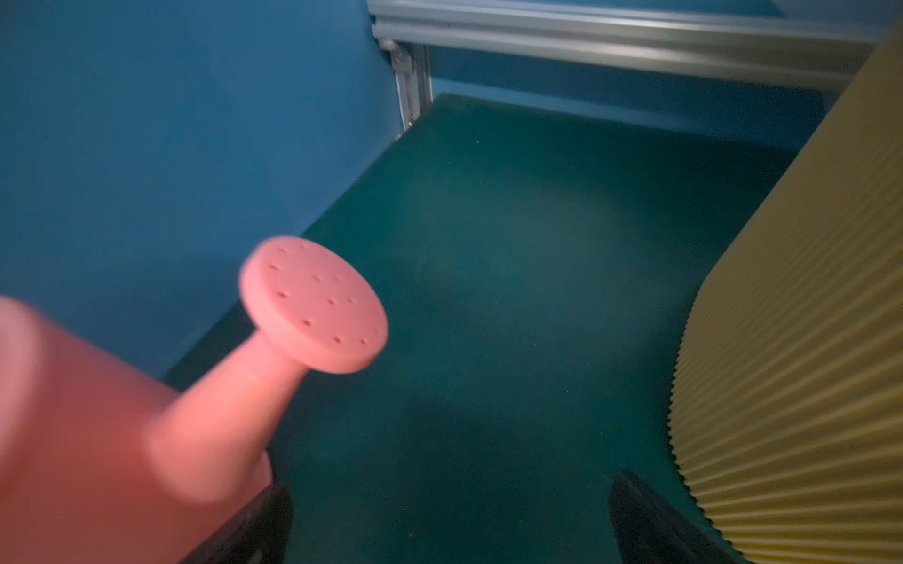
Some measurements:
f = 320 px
Where does the watering can sit, left or right, with respect to the gripper?
Answer: left
In the wrist image, what vertical offset does the watering can have from the end effector's pointing axis? In mm, please. Number only. Use signs: + is down.
Answer: -9
